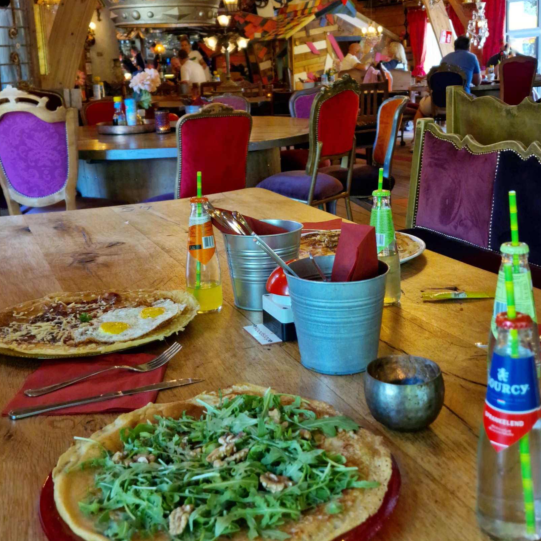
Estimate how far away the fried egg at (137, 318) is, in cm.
114.8
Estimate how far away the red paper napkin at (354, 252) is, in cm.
96.0
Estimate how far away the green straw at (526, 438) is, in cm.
60.3
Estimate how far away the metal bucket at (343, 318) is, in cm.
94.6
